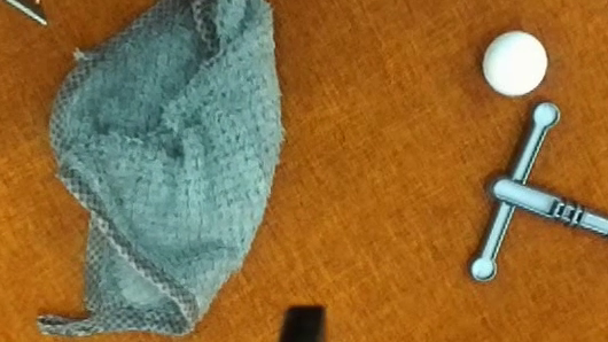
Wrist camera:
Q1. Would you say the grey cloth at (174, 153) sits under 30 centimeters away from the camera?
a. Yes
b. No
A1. b. No

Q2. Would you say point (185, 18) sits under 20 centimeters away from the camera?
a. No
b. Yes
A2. a. No

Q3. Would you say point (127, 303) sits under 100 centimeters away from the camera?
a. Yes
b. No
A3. a. Yes

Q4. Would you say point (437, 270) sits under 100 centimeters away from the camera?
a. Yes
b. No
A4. a. Yes

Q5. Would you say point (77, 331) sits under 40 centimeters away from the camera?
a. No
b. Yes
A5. a. No

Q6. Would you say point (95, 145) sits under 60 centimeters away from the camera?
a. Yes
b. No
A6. a. Yes

